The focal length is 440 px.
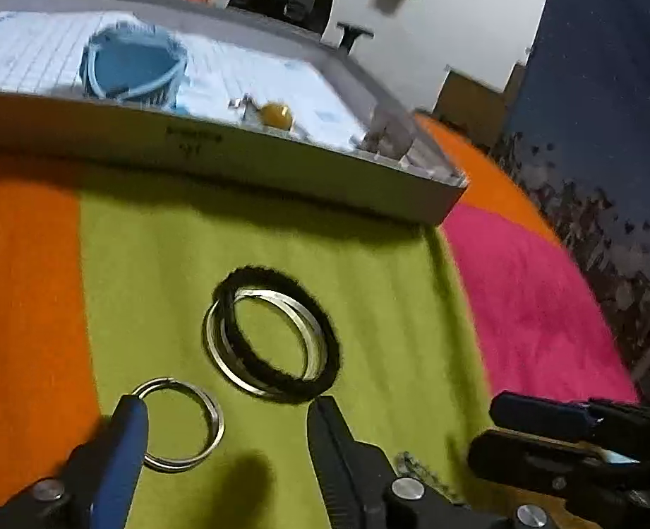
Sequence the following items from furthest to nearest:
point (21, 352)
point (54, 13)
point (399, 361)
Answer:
point (54, 13) → point (399, 361) → point (21, 352)

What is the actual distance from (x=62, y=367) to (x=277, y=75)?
11.14 inches

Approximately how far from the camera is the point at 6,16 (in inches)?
9.00

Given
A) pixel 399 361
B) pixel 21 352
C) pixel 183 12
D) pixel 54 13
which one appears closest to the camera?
pixel 21 352

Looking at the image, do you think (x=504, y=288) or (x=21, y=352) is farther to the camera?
(x=504, y=288)

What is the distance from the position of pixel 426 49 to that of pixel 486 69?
0.49 m

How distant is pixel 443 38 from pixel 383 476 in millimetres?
2640

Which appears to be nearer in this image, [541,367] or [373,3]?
[541,367]

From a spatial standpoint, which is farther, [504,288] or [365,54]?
[365,54]

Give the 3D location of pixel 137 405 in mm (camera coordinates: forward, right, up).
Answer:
(103, -48, -37)

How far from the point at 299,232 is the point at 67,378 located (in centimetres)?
12.7

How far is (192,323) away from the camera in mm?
147

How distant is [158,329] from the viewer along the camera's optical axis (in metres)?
0.14

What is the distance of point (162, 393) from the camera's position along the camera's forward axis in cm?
12.6

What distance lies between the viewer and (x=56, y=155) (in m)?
0.15

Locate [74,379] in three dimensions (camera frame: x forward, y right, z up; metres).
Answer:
(0.111, -0.074, -0.035)

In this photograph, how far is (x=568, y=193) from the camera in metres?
0.99

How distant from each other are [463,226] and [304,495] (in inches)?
9.25

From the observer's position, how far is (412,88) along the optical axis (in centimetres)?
236.2

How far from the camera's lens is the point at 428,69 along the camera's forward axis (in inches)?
91.41

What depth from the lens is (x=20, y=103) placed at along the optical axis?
0.405ft

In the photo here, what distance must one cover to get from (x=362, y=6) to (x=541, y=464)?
233.0cm

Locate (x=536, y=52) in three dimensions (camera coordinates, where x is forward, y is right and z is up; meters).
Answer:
(1.102, 0.678, 0.638)
